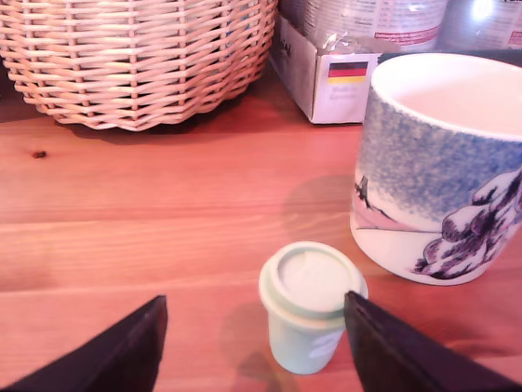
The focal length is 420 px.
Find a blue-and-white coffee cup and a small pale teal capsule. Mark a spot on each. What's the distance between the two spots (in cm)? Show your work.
Blue-and-white coffee cup: pixel (444, 172), depth ≈ 15.9 cm
Small pale teal capsule: pixel (309, 307), depth ≈ 13.0 cm
Gap in the image plane ≈ 7.1 cm
Depth gap = 15.9 - 13.0 = 2.9 cm
Straight-line distance = √(gap in the image plane² + depth gap²) = √(7.1² + 2.9²) = 7.7 cm
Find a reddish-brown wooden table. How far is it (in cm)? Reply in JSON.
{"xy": [123, 228], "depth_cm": 22.6}
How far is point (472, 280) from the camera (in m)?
0.199
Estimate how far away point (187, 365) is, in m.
0.163
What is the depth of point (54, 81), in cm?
26.7
